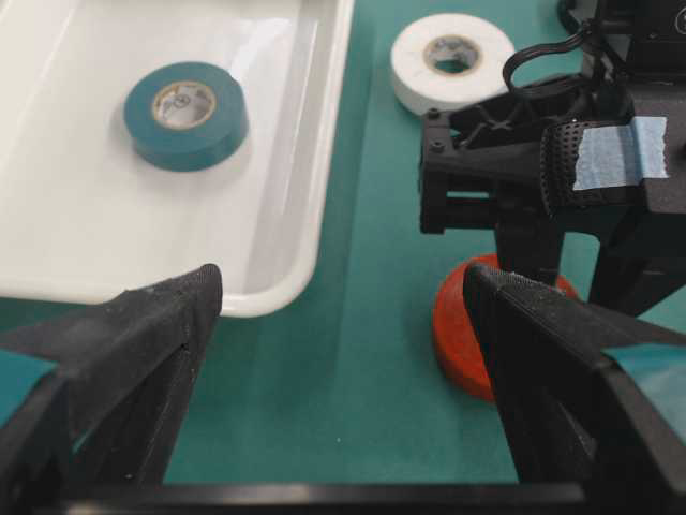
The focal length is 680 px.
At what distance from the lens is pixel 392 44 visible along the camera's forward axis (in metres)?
0.463

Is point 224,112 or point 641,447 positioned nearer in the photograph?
point 641,447

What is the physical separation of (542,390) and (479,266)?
0.032 m

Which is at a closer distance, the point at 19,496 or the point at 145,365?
the point at 19,496

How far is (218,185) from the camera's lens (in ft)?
1.317

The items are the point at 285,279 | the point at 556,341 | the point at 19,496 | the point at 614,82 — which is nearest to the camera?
the point at 19,496

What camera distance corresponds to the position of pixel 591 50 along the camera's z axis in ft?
0.782

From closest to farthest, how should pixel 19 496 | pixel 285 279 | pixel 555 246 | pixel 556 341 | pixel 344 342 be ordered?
pixel 19 496, pixel 556 341, pixel 555 246, pixel 285 279, pixel 344 342

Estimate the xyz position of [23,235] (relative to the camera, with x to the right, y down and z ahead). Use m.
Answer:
(-0.177, -0.010, 0.387)

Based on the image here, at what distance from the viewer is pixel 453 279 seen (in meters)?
0.347

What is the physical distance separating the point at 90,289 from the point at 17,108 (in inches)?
6.83

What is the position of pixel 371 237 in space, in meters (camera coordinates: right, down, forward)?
(0.020, -0.008, 0.383)

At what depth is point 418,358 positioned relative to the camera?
1.130 feet

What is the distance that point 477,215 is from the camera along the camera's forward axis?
0.852ft

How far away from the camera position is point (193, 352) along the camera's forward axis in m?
0.147

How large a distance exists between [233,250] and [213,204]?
0.110 ft

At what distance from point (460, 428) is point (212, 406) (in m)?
0.120

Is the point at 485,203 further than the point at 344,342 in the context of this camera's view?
No

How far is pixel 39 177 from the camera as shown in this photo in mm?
407

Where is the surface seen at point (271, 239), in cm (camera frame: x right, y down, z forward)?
(-3.5, -0.7, 38.2)

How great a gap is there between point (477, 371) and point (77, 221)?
0.237m

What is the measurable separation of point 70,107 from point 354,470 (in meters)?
0.288

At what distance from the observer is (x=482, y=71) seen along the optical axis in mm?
421
